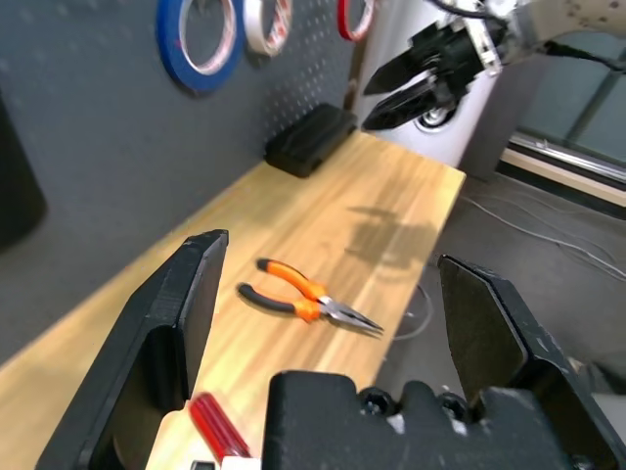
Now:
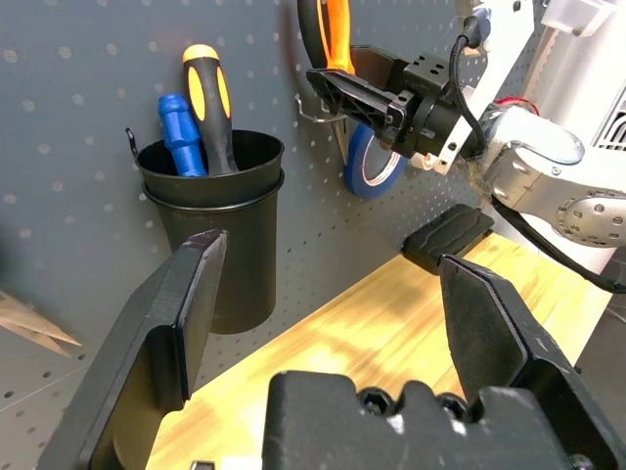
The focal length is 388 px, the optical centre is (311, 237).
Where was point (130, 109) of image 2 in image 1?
out of view
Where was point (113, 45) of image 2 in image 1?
out of view
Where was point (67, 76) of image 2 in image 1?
out of view
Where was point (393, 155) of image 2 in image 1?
[225, 35]
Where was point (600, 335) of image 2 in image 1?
[462, 223]
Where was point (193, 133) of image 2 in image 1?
out of view
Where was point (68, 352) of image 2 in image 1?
out of view
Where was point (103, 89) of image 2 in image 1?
out of view
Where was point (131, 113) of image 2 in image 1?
out of view
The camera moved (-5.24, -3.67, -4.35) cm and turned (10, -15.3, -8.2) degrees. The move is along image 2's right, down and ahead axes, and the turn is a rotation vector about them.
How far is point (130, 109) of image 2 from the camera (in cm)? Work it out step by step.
Match in image 1: out of view, so can't triangulate
Estimated depth ~ 24.3 cm
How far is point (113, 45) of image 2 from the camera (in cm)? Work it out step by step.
Match in image 1: out of view, so can't triangulate
Estimated depth ~ 22.3 cm
